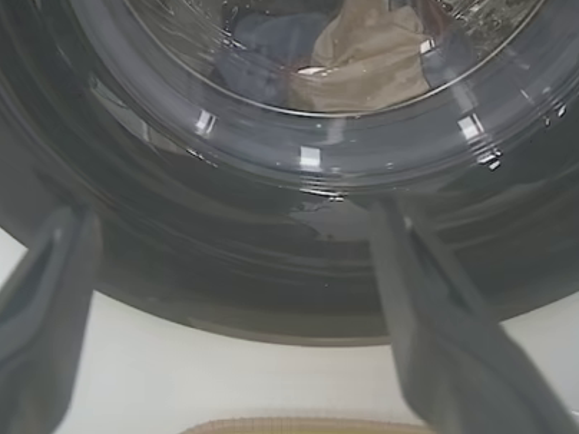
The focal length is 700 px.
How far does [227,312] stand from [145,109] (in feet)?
0.428

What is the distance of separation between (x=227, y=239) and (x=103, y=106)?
0.102m

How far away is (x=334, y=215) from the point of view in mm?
404

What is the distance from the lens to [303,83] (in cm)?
41.0

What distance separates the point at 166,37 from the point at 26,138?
9.4 centimetres

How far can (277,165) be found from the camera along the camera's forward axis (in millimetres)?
417

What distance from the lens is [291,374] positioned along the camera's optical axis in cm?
49.9

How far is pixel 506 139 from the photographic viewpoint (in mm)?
406

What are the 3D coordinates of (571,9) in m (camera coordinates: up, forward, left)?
(0.113, 0.375, -0.154)

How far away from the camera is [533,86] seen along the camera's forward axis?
397 millimetres

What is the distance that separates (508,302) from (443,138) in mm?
103

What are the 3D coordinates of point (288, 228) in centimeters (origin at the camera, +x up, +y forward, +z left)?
(-0.6, 40.2, -0.1)

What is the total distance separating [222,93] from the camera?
40.4 cm

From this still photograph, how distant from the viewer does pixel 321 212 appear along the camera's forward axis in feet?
1.324

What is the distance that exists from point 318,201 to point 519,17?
0.504ft

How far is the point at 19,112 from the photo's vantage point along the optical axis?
350 millimetres

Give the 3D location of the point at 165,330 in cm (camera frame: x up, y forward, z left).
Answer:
(-7.5, 47.1, 8.1)

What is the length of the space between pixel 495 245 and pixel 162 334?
22.1 centimetres
